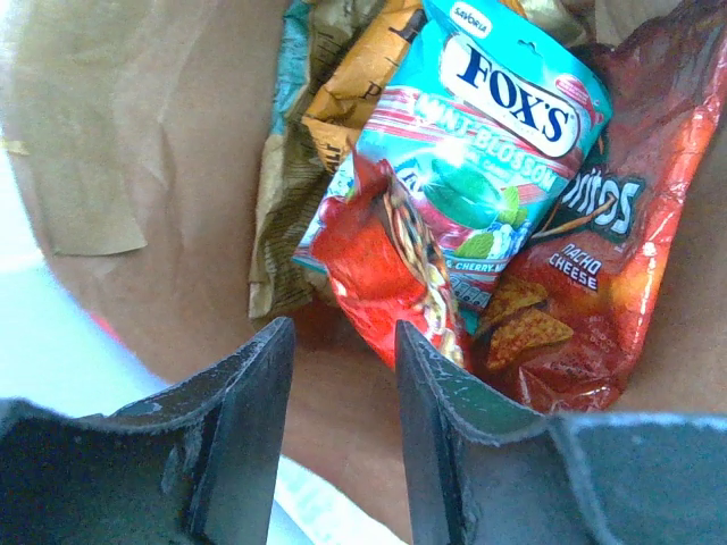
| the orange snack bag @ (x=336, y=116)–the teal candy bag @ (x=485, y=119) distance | 84mm |
